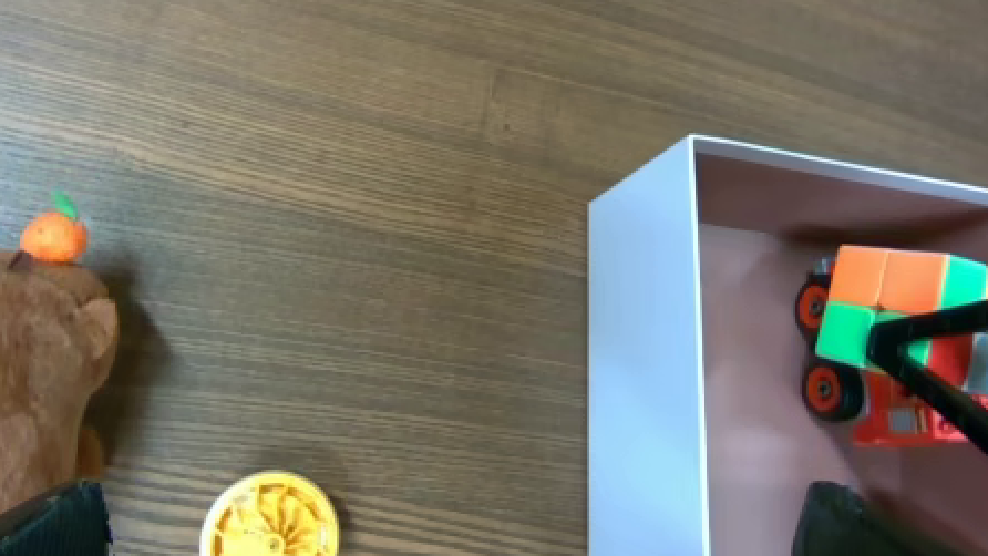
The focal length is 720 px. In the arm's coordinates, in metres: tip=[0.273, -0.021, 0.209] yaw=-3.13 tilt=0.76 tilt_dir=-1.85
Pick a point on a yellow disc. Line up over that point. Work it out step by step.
Yellow disc: pixel (269, 541)
Where the gripper would land: (311, 477)
Gap right in the picture ≈ -0.016 m
Gap up in the picture ≈ -0.023 m
Picture right, in the arm's axes = (cos(yaw), sin(yaw)) = (cos(-3.13), sin(-3.13)) = (-1.000, -0.012)
Picture up, in the arm's axes = (-sin(yaw), cos(yaw)) = (0.012, -1.000)
Move = gap right · picture right + gap up · picture up = -0.016 · (-1.000, -0.012) + (-0.023) · (0.012, -1.000) = (0.016, 0.023) m
Goal = tip + move = (0.273, -0.021) + (0.016, 0.023) = (0.289, 0.002) m
Distance to move = √(0.016² + 0.023²) = 0.028 m
Lined up already (within 0.02 m)? 0.028 ≥ 0.02, so no
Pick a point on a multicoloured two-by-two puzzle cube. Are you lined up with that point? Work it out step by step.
Multicoloured two-by-two puzzle cube: pixel (889, 284)
Where the gripper would land: (311, 477)
Gap right in the picture ≈ 0.237 m
Gap up in the picture ≈ 0.083 m
Picture right, in the arm's axes = (cos(yaw), sin(yaw)) = (cos(-3.13), sin(-3.13)) = (-1.000, -0.012)
Picture up, in the arm's axes = (-sin(yaw), cos(yaw)) = (0.012, -1.000)
Move = gap right · picture right + gap up · picture up = 0.237 · (-1.000, -0.012) + 0.083 · (0.012, -1.000) = (-0.236, -0.086) m
Goal = tip + move = (0.273, -0.021) + (-0.236, -0.086) = (0.037, -0.107) m
Distance to move = √((-0.236)² + (-0.086)²) = 0.251 m
Lined up (within 0.02 m)? 0.251 ≥ 0.02, so no
